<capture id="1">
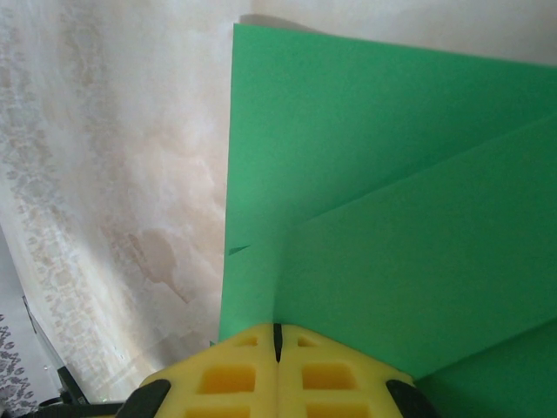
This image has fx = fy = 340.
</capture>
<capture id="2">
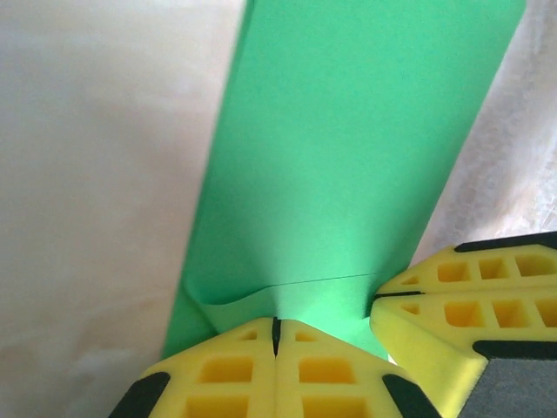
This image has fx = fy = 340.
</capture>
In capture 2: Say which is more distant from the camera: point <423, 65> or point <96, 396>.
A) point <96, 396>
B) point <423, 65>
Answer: B
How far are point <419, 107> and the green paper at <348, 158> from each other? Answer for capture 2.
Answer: 3.2 cm
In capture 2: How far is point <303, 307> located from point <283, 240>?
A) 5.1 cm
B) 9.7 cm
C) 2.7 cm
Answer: C
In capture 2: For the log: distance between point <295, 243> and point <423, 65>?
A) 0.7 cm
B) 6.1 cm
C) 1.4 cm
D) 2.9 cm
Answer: B
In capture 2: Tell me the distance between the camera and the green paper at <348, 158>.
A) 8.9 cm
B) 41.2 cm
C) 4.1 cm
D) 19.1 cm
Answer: A
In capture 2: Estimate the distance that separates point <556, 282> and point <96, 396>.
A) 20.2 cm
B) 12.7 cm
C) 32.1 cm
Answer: B
